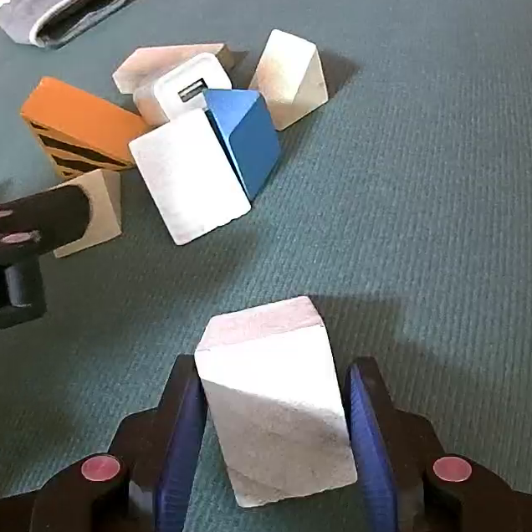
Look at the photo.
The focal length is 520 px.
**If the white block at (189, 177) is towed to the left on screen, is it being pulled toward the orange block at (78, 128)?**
yes

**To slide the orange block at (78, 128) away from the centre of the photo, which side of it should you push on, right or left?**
right

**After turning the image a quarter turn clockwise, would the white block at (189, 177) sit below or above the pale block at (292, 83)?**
above

